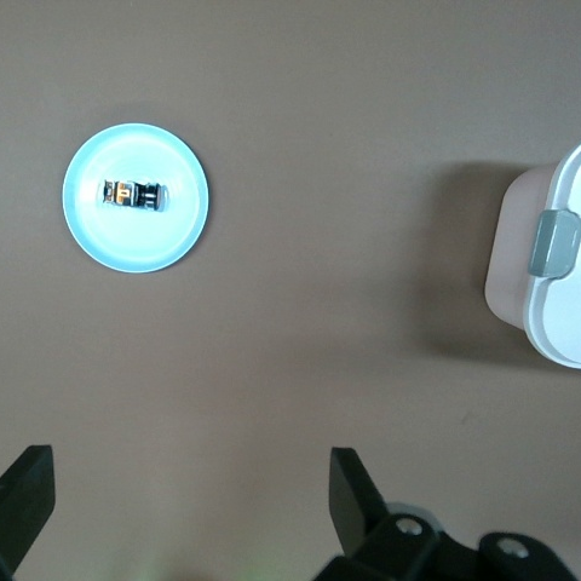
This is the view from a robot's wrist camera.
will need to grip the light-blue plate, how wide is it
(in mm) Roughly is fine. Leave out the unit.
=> 183
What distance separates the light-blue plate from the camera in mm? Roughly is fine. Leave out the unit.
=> 606
